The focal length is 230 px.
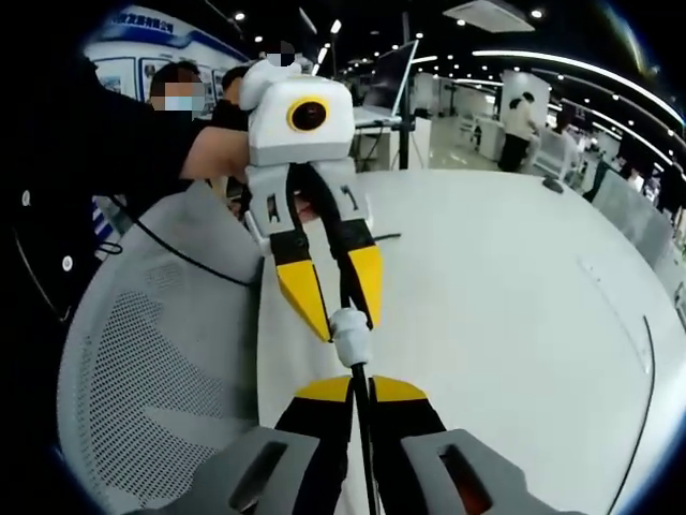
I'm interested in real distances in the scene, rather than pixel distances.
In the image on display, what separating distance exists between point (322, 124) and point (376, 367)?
21.4 cm

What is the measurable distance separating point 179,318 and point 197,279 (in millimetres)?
54

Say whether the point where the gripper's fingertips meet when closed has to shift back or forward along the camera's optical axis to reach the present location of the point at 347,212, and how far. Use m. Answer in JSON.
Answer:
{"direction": "forward", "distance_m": 0.027}

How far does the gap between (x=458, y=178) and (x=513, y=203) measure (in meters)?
0.173

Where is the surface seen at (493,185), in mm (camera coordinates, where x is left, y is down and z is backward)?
(-413, -236, -539)

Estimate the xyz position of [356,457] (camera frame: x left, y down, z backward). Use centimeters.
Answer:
(-0.4, 16.1, -14.1)

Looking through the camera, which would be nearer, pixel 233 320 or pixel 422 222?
pixel 233 320

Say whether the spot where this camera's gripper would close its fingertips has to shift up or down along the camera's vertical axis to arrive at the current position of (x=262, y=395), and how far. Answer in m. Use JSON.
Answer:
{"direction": "down", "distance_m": 0.065}

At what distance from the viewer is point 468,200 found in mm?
457

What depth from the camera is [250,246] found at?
32.9 cm

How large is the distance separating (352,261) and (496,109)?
5.392 metres

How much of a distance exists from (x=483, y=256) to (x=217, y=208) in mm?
409

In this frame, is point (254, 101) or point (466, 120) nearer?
point (254, 101)

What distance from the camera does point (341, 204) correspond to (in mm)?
155

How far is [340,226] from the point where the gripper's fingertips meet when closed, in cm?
9.1

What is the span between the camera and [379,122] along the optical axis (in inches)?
19.41

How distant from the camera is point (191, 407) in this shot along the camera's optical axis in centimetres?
13.2

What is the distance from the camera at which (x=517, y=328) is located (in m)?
0.219

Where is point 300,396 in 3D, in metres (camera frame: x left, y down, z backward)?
(0.020, 0.052, -0.078)

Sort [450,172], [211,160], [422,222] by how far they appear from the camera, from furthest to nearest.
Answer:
[450,172], [422,222], [211,160]

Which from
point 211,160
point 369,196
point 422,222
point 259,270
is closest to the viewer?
point 211,160

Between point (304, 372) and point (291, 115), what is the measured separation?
219 millimetres

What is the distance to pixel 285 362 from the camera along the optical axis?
0.213 metres

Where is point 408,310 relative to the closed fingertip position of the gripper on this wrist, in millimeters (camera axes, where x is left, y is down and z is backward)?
(-63, -10, -130)

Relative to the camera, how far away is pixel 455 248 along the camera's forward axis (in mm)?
334

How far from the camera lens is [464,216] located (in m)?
0.406

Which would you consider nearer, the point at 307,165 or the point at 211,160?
the point at 307,165
